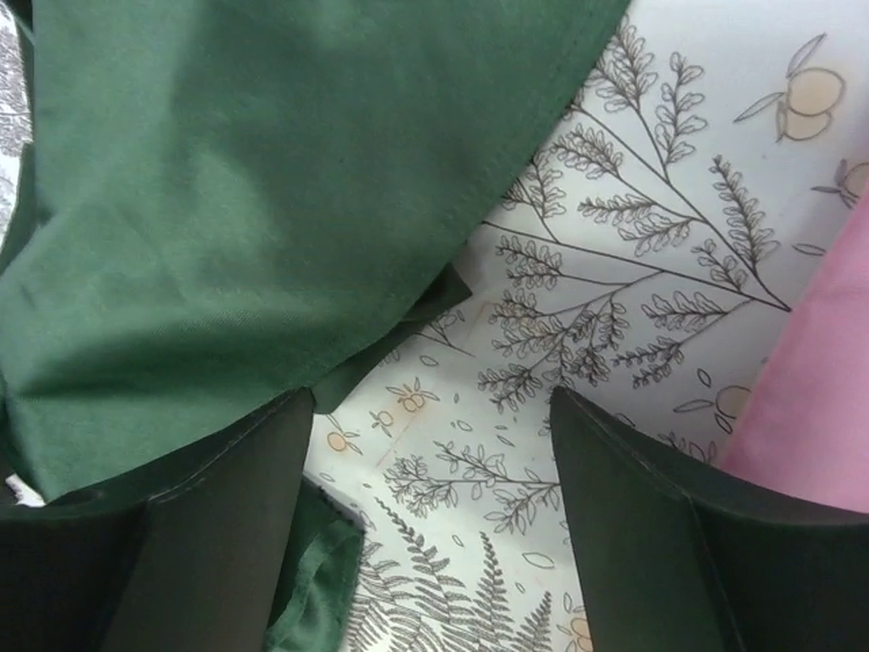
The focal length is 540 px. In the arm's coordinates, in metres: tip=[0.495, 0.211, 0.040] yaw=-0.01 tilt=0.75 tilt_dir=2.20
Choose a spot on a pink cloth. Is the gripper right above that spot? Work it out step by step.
Pink cloth: pixel (801, 438)
Where the gripper would land: (462, 377)
Gap right in the picture ≈ 0.085 m
Gap up in the picture ≈ 0.013 m, after correcting for the viewing angle (in raw pixels, the point is below the landing spot)
Picture right, in the arm's axes = (cos(yaw), sin(yaw)) = (cos(-0.01), sin(-0.01)) = (1.000, -0.010)
Picture up, in the arm's axes = (-sin(yaw), cos(yaw)) = (0.010, 1.000)
Move = gap right × picture right + gap up × picture up = 0.085 × (1.000, -0.010) + 0.013 × (0.010, 1.000) = (0.085, 0.012) m
New position = tip + move = (0.495, 0.211) + (0.085, 0.012) = (0.580, 0.223) m
Distance to move = √(0.085² + 0.012²) = 0.086 m
Lined up (within 0.02 m)? 0.086 ≥ 0.02, so no
